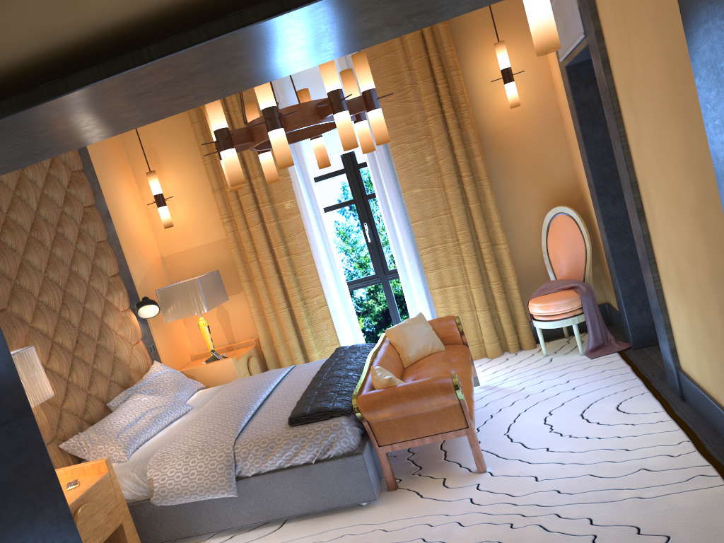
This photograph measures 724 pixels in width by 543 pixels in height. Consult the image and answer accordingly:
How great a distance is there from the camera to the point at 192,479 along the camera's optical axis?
3.59 metres

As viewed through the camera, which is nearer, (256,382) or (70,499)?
(70,499)

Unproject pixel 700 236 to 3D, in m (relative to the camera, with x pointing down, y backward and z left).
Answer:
(-0.21, -2.76, -1.49)

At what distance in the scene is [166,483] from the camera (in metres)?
3.61

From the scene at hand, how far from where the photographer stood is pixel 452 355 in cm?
461

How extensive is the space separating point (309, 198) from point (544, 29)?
3.68 meters

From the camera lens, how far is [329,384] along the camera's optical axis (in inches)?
158

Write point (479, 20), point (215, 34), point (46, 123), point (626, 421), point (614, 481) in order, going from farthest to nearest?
point (479, 20), point (626, 421), point (614, 481), point (46, 123), point (215, 34)

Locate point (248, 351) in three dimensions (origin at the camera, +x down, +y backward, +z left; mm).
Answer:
(613, -5792, 1049)

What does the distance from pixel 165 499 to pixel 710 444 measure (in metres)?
2.95

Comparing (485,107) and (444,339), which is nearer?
(444,339)

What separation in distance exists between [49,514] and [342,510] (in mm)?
1724

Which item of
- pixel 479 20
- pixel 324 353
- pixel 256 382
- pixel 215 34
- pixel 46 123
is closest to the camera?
pixel 215 34

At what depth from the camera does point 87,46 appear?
4.83ft

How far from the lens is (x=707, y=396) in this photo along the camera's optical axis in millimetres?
3249

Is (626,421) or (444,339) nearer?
(626,421)

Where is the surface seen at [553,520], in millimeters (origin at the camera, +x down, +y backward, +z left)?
(1091, -2907, -887)

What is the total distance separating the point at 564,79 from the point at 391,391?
2.72 m

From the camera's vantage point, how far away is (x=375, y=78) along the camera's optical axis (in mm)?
5336

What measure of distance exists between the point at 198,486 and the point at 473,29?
416cm

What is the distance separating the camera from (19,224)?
4.23 m

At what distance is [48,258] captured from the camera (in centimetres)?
443

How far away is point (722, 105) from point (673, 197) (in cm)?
144
